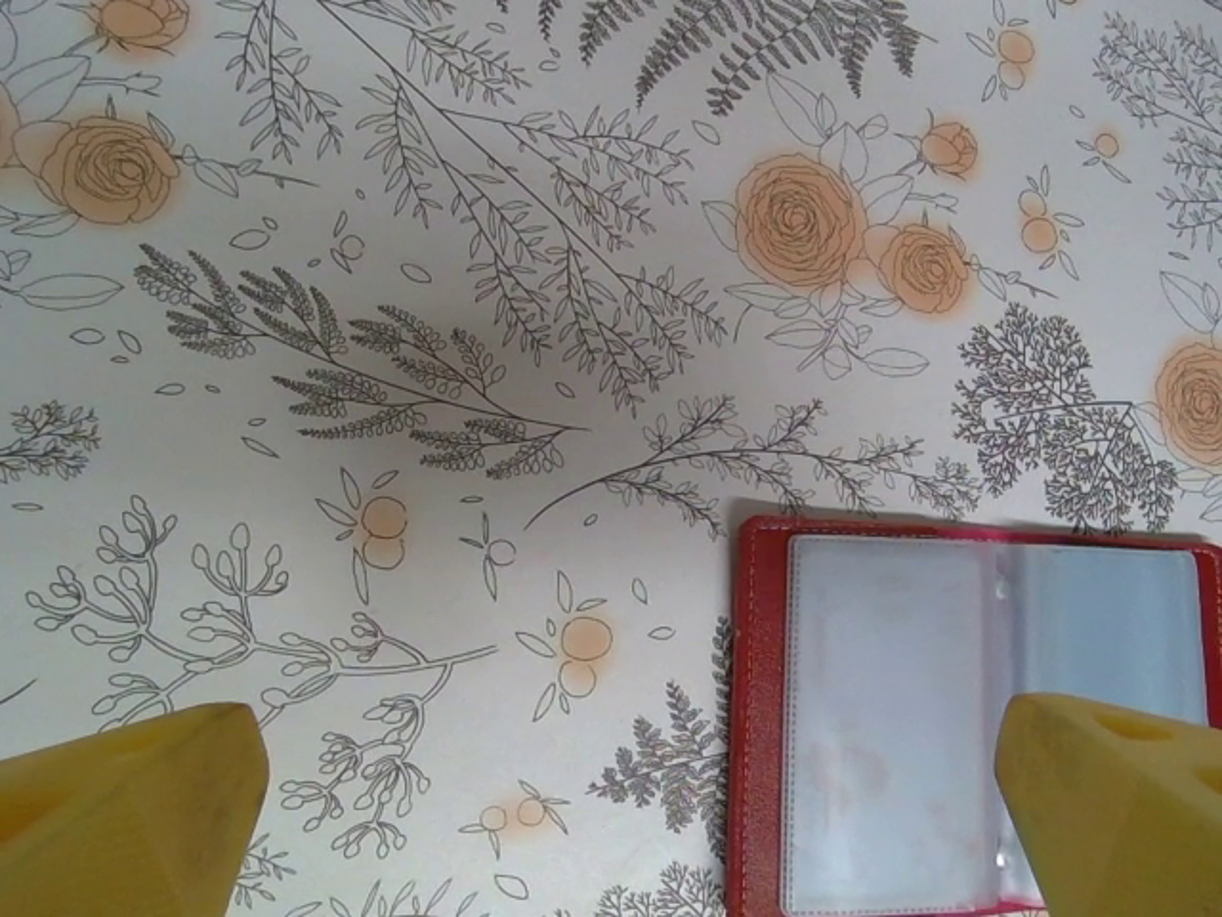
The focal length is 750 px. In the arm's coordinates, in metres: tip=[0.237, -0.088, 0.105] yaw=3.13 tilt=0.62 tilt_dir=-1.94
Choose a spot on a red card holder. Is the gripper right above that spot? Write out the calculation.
Red card holder: pixel (760, 593)
Going straight down, the gripper lands at: (537, 644)
Error right in the picture ≈ 0.058 m
Error up in the picture ≈ 0.012 m
Picture right, in the arm's axes = (cos(yaw), sin(yaw)) = (cos(3.13), sin(3.13)) = (-1.000, 0.012)
Picture up, in the arm's axes = (-sin(yaw), cos(yaw)) = (-0.012, -1.000)
Move = error right × picture right + error up × picture up = 0.058 × (-1.000, 0.012) + 0.012 × (-0.012, -1.000) = (-0.058, -0.011) m
New position = tip + move = (0.237, -0.088) + (-0.058, -0.011) = (0.179, -0.099) m
Distance to move = √((-0.058)² + (-0.011)²) = 0.059 m
Lined up (within 0.02 m)? 0.059 ≥ 0.02, so no
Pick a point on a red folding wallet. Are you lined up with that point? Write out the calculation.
Red folding wallet: pixel (888, 639)
Going straight down, the gripper lands at: (537, 644)
Error right in the picture ≈ 0.094 m
Error up in the picture ≈ -0.002 m
Picture right, in the arm's axes = (cos(yaw), sin(yaw)) = (cos(3.13), sin(3.13)) = (-1.000, 0.012)
Picture up, in the arm's axes = (-sin(yaw), cos(yaw)) = (-0.012, -1.000)
Move = error right × picture right + error up × picture up = 0.094 × (-1.000, 0.012) + (-0.002) × (-0.012, -1.000) = (-0.094, 0.003) m
New position = tip + move = (0.237, -0.088) + (-0.094, 0.003) = (0.143, -0.085) m
Distance to move = √((-0.094)² + 0.003²) = 0.094 m
Lined up (within 0.02 m)? 0.094 ≥ 0.02, so no
